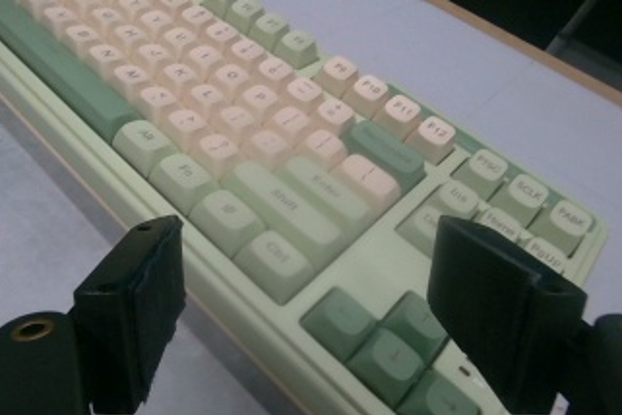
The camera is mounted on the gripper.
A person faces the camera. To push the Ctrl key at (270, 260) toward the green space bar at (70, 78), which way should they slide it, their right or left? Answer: Right
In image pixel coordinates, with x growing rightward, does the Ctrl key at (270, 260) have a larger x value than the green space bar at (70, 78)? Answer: Yes
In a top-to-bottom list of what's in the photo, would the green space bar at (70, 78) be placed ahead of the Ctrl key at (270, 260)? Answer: Yes
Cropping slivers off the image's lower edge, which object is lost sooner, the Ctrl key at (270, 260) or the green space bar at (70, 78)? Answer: The Ctrl key
